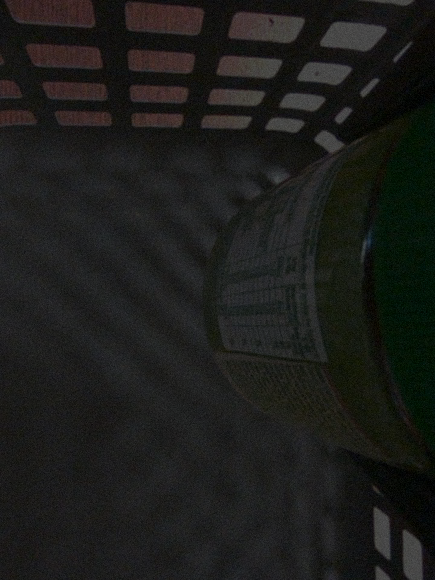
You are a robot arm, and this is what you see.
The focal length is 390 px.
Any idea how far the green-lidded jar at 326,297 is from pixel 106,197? 7.1 inches
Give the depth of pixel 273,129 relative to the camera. 8.5 inches
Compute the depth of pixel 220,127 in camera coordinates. 8.2 inches
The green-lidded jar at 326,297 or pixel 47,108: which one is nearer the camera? the green-lidded jar at 326,297
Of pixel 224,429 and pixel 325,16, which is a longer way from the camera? pixel 224,429
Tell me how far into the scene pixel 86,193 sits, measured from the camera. 8.4 inches
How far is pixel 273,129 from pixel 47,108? 4.5 inches
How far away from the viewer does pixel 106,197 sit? 8.5 inches
